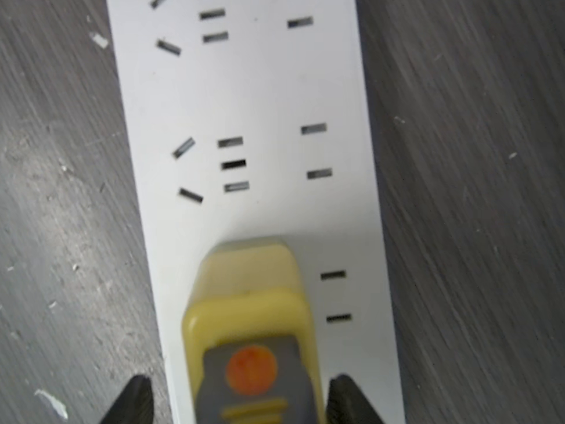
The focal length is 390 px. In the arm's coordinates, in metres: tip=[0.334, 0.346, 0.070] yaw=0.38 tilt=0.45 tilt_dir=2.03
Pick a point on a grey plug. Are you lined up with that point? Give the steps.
Grey plug: pixel (256, 417)
Where the gripper would land: (255, 311)
Error right in the picture ≈ 0.002 m
Error up in the picture ≈ 0.014 m (measured in the arm's xy plane; from this camera angle, the point appears below the landing spot)
Picture right, in the arm's axes = (cos(yaw), sin(yaw)) = (cos(0.38), sin(0.38)) = (0.929, 0.371)
Picture up, in the arm's axes = (-sin(yaw), cos(yaw)) = (-0.371, 0.929)
Move = error right · picture right + error up · picture up = 0.002 · (0.929, 0.371) + 0.014 · (-0.371, 0.929) = (-0.003, 0.014) m
Goal = tip + move = (0.334, 0.346) + (-0.003, 0.014) = (0.331, 0.360) m
Distance to move = √((-0.003)² + 0.014²) = 0.014 m
Lined up (within 0.02 m)? 0.014 < 0.02, so yes
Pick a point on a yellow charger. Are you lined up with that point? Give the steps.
Yellow charger: pixel (247, 295)
Where the gripper would land: (255, 311)
Error right in the picture ≈ 0.000 m
Error up in the picture ≈ 0.028 m
Picture right, in the arm's axes = (cos(yaw), sin(yaw)) = (cos(0.38), sin(0.38)) = (0.929, 0.371)
Picture up, in the arm's axes = (-sin(yaw), cos(yaw)) = (-0.371, 0.929)
Move = error right · picture right + error up · picture up = 0.000 · (0.929, 0.371) + 0.028 · (-0.371, 0.929) = (-0.010, 0.026) m
Goal = tip + move = (0.334, 0.346) + (-0.010, 0.026) = (0.324, 0.372) m
Distance to move = √((-0.010)² + 0.026²) = 0.028 m
Lined up (within 0.02 m)? 0.028 ≥ 0.02, so no
